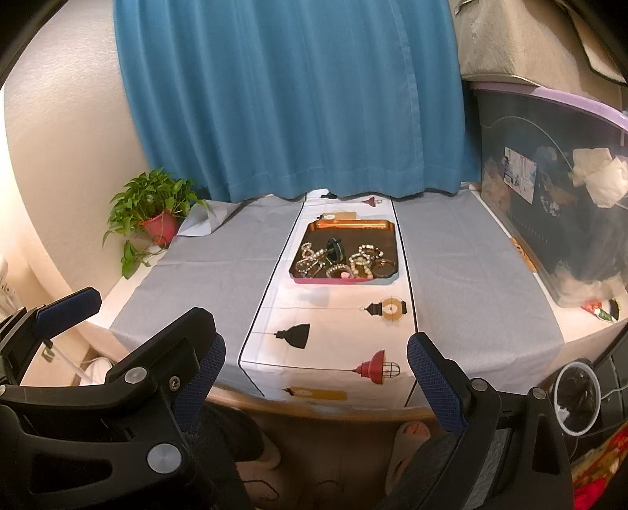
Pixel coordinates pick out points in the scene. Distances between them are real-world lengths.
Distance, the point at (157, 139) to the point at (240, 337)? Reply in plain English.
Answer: The actual distance between the point at (157, 139) and the point at (240, 337) is close to 0.906 m.
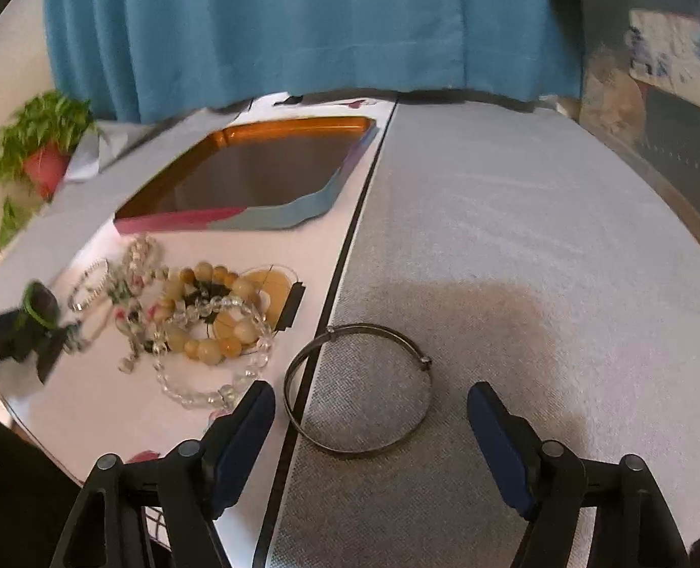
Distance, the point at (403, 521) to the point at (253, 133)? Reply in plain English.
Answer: The actual distance between the point at (403, 521) and the point at (253, 133) is close to 0.487 m.
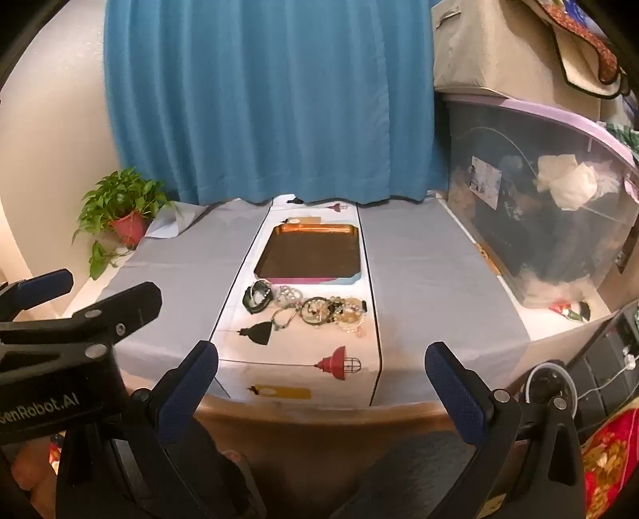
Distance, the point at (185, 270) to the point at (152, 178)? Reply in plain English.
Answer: The actual distance between the point at (185, 270) and the point at (152, 178) is close to 0.512 m.
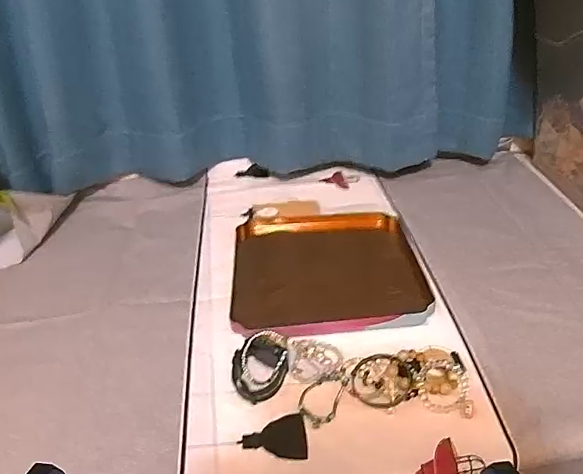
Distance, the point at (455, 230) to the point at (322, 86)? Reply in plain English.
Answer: The actual distance between the point at (455, 230) and the point at (322, 86) is close to 0.339 m.
